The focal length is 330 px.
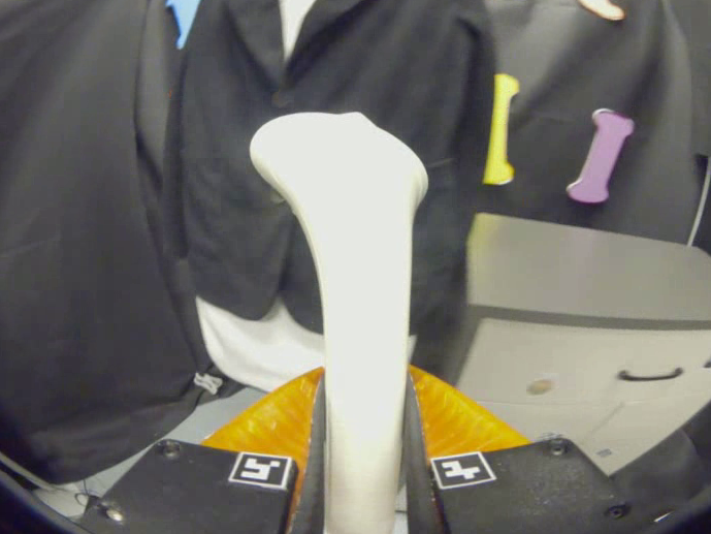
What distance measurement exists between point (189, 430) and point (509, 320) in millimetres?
1458

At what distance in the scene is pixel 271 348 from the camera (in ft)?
1.64

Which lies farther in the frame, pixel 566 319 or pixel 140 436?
pixel 140 436

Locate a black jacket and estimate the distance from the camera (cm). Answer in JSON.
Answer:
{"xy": [370, 67], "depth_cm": 31.0}

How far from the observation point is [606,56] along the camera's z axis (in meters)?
0.50

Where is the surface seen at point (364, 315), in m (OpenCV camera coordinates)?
(0.003, 0.022, 0.128)

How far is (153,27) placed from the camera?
0.69m

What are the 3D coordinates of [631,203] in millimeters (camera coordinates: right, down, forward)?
(808, -188, 706)

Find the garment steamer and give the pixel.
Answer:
(355, 273)

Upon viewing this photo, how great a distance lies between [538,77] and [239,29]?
713 mm

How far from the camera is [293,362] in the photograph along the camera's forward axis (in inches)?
19.88

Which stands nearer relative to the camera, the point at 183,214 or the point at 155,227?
the point at 183,214

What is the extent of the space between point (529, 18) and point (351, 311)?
3.119ft

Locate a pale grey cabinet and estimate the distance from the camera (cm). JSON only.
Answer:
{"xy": [609, 326], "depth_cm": 27.8}

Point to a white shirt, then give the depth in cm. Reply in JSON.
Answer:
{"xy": [297, 5], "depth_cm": 29.1}

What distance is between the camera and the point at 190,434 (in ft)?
3.72

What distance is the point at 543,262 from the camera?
384 mm

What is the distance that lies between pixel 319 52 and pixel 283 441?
0.41 meters

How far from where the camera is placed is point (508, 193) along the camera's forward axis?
31.42 inches

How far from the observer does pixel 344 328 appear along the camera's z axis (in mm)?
128

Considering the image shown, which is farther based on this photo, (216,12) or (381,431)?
(216,12)
